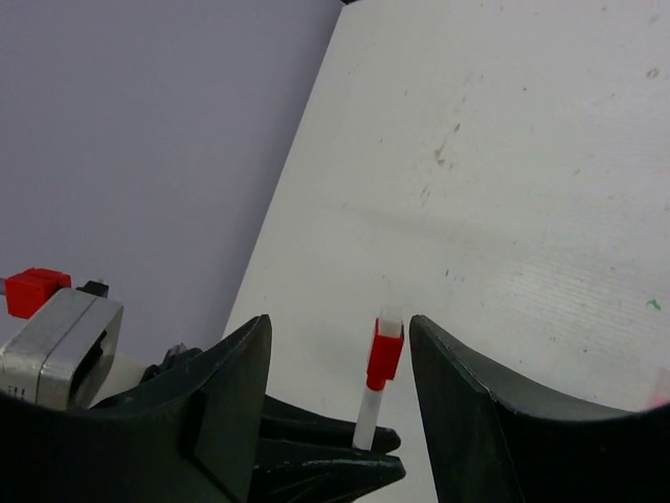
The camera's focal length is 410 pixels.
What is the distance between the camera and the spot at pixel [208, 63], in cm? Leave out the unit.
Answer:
59.0
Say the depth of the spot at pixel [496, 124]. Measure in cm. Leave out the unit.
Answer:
38.3
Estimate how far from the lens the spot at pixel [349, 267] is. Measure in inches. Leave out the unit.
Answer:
18.9
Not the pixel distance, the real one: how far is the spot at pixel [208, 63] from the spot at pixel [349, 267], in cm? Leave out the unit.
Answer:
37.1
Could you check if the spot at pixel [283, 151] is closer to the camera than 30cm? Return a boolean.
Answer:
false
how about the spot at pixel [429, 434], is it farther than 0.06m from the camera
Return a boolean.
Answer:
true
